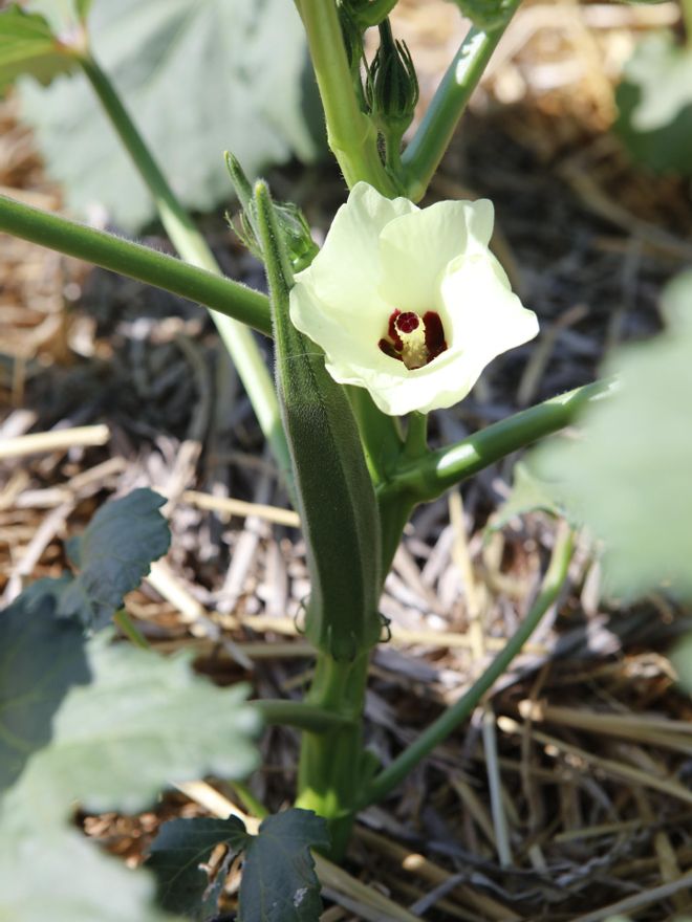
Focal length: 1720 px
Q1. Tell me how far into the scene the dark green leaf at [136, 734] sits, measured from the camera. Roughly is fine.
A1. About 42 centimeters from the camera.

Q2. Tell me how far into the scene the hairy stem at [481, 682] sits, measured from the camera. Roughly is fine.
A2. About 60 centimeters from the camera.

Q3. Tell me how far into the scene the okra flower sits, measured from the camera. Roughly is fine.
A3. About 51 centimeters from the camera.

